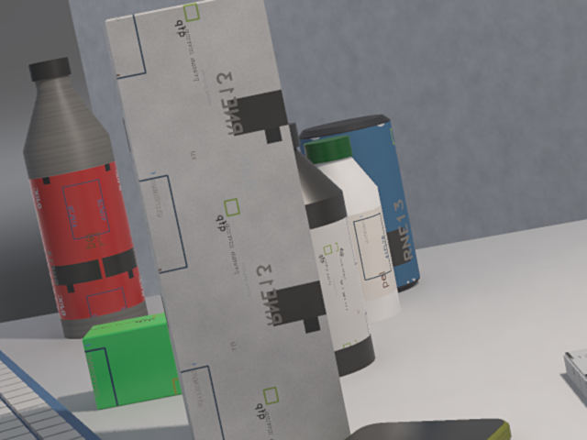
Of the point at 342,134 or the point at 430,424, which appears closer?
the point at 430,424

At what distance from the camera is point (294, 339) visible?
2.001 feet

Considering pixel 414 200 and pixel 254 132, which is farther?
pixel 414 200

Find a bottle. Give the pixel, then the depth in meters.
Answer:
(80, 207), 1.013 meters

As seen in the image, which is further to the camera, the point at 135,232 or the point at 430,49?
the point at 135,232

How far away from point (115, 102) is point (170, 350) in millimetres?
5356

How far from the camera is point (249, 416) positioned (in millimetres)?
610

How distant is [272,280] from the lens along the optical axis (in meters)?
0.606

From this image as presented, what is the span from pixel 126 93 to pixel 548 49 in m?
4.002

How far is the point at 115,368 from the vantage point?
788 mm

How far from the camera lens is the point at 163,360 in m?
0.786

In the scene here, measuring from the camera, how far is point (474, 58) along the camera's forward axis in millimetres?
4667

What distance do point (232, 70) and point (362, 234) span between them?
0.968 feet

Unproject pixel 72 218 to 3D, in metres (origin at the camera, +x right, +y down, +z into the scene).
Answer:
(-0.162, -0.001, 1.014)

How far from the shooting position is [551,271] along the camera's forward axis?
3.037 ft

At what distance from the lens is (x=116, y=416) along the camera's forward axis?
0.769 meters

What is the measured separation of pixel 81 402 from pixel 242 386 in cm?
23.8

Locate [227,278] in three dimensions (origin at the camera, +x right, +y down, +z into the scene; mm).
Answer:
(-29, 25, 603)
